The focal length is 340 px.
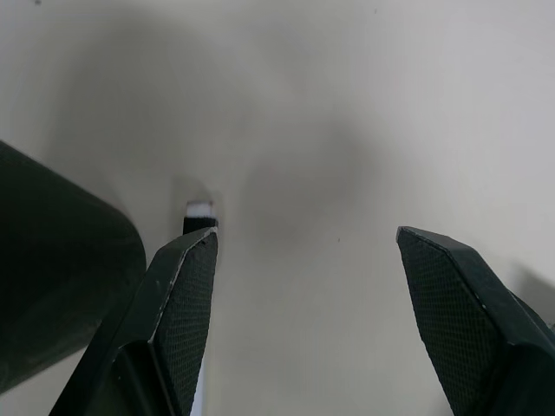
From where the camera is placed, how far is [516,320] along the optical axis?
0.195 feet

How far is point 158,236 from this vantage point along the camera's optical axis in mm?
140

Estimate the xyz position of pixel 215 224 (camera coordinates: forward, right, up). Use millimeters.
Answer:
(139, -25, -6)

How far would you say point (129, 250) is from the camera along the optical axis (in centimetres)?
13.0

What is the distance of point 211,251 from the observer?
9.9 centimetres

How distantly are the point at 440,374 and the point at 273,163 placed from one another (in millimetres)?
99

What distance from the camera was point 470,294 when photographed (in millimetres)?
65

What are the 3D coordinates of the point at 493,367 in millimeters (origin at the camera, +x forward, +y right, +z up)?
(59, 38, -28)

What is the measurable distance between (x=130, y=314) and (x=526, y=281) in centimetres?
15.0

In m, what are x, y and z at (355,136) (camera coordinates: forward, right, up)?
(0.150, 0.033, 0.032)

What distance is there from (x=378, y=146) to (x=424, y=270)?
0.077 metres

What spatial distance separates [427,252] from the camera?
0.084 metres

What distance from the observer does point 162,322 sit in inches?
2.38

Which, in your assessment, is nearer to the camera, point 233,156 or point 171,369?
point 171,369

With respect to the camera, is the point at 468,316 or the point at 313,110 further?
the point at 313,110

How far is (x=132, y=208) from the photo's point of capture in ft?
0.464

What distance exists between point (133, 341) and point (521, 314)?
0.221 ft

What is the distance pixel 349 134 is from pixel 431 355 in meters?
0.097

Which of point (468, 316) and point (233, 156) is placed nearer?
point (468, 316)

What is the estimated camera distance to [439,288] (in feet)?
0.253

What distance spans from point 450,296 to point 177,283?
5.7 cm
